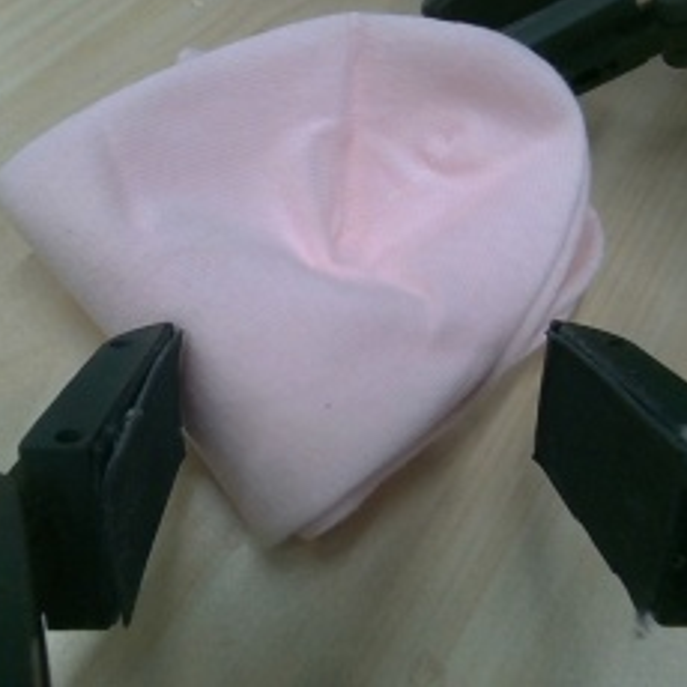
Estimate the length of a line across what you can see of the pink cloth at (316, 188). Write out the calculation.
Physical span ≈ 7.6 cm
Opposite edges: (209, 50), (473, 390)
Span in pixels = √((473 − 209)² + (390 − 50)²) = 430 px
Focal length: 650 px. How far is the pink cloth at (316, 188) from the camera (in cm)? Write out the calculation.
Depth = focal length × physical span ÷ span in pixels = 650 × 7.6 ÷ 430 = 11.5 cm
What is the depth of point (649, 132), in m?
0.164
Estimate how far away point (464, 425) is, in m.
0.123
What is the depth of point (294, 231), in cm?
11.6
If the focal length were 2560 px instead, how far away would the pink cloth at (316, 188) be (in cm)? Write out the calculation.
Depth = focal length × physical span ÷ span in pixels = 2560 × 7.6 ÷ 430 = 45.2 cm
